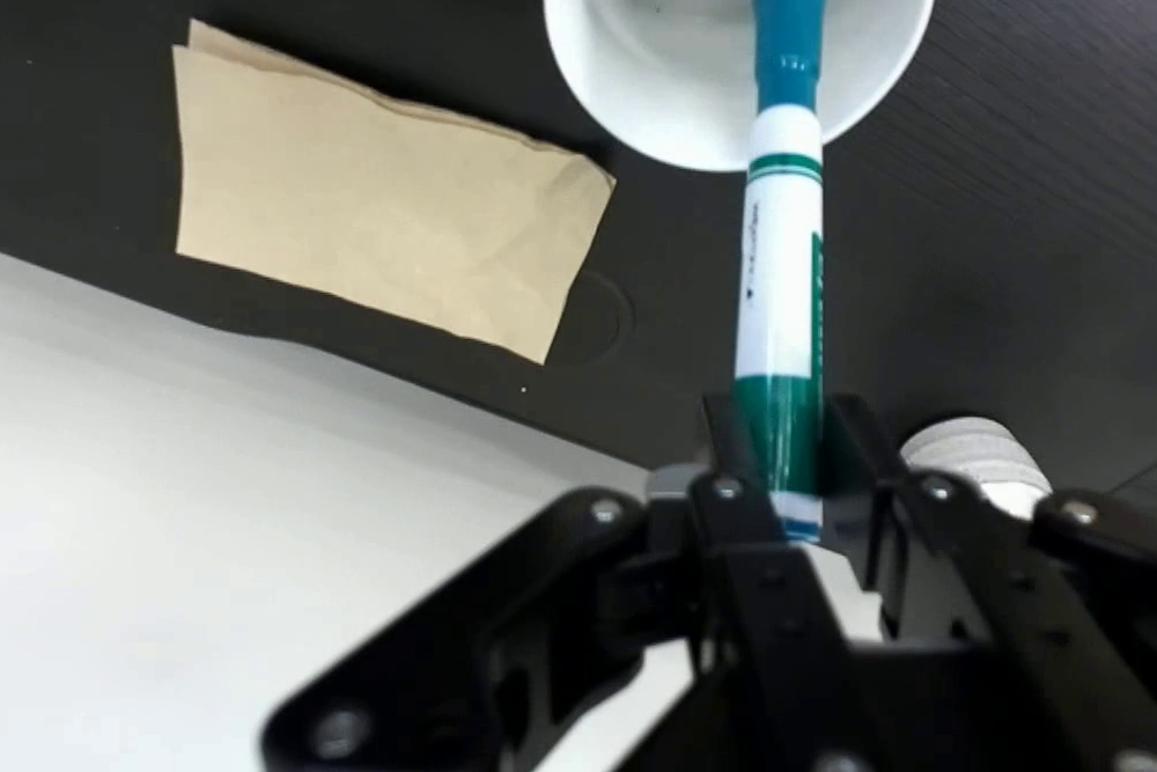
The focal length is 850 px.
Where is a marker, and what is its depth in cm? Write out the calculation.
Pixel: (781, 295)
Endpoints: (743, 259), (822, 259)
Size in pixels = 822 - 743 = 79 px
Real size: about 1.6 cm
Depth = focal length * real size / size in pixels = 850 * 1.6 / 79 = 17.2 cm
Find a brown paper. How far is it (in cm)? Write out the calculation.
Pixel: (369, 197)
Endpoints: (182, 135), (575, 271)
Size in pixels = sqrt((575 - 182)^2 + (271 - 135)^2) = 416 px
Real size: about 16.1 cm
Depth = focal length * real size / size in pixels = 850 * 16.1 / 416 = 32.9 cm
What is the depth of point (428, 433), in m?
0.541
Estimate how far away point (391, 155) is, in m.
0.328
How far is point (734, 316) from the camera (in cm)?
39.9
